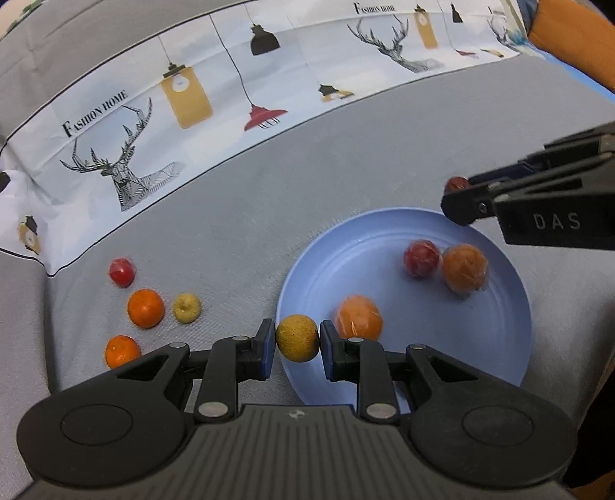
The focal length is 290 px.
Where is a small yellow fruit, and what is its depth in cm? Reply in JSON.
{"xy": [186, 308], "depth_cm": 24.2}
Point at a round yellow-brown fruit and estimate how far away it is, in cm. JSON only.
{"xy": [297, 337], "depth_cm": 14.0}
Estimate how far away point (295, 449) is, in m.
0.050
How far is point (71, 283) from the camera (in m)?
0.313
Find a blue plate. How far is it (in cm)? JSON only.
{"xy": [515, 346], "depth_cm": 16.5}
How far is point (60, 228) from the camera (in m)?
0.375
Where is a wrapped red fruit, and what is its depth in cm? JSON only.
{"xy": [421, 258], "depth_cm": 21.6}
